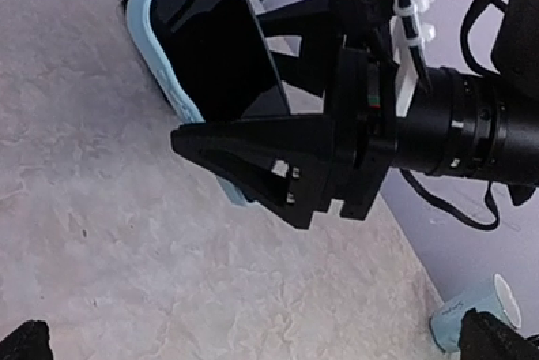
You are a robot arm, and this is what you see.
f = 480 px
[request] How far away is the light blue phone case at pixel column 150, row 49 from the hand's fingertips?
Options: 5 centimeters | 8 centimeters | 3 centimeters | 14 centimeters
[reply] 14 centimeters
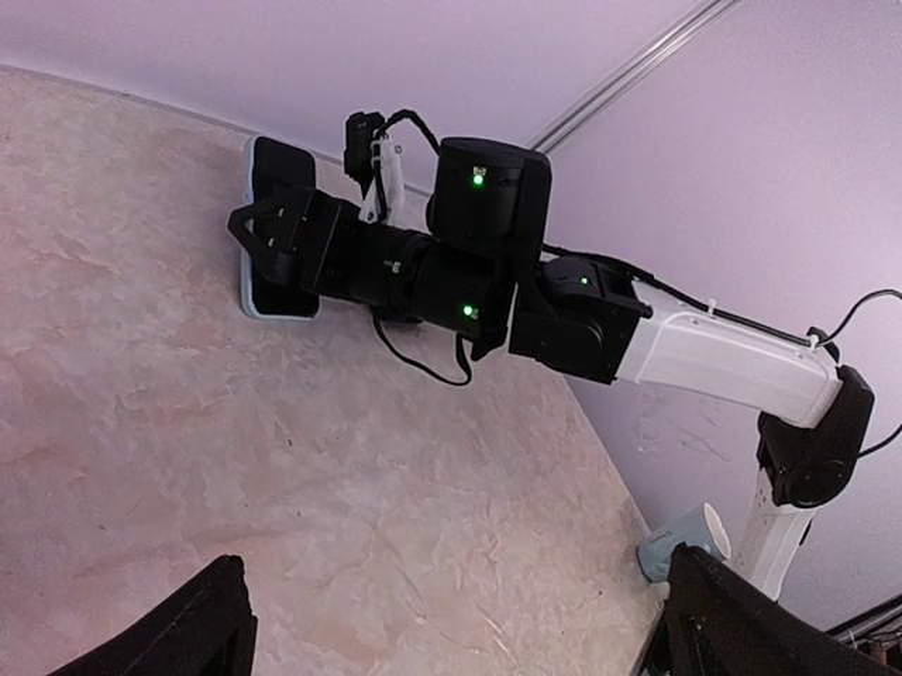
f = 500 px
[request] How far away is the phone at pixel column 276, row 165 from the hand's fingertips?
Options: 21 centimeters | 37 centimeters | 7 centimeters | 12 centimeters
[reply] 37 centimeters
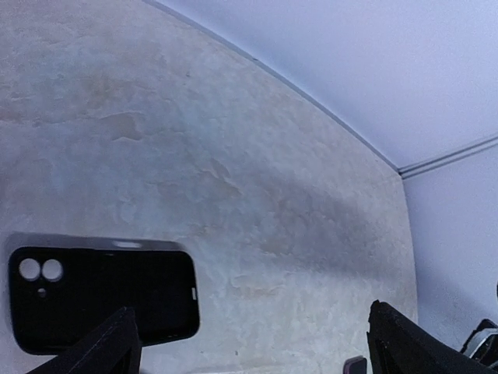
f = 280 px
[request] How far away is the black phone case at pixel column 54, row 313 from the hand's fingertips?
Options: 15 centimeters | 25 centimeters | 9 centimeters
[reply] 15 centimeters
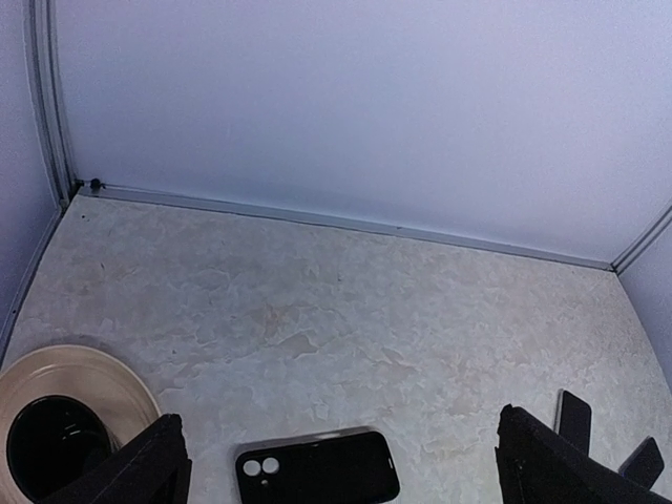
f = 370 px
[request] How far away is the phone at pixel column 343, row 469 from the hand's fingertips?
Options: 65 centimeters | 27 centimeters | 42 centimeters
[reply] 27 centimeters
